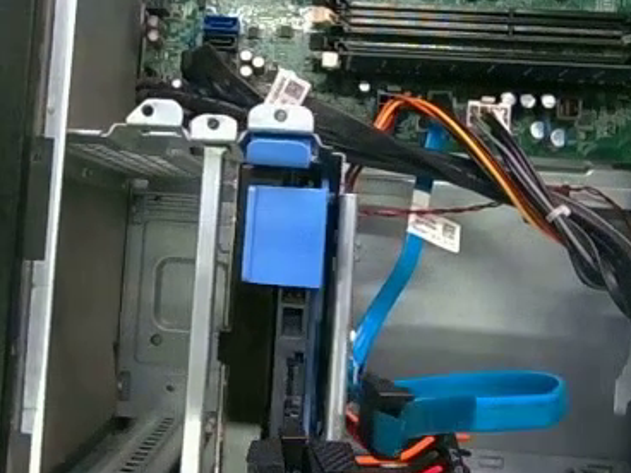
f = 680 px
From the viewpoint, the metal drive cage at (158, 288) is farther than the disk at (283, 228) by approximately 15.7 cm.
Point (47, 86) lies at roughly 17.3 cm from the camera.
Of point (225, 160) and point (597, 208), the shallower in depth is point (225, 160).
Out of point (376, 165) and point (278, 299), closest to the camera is point (278, 299).
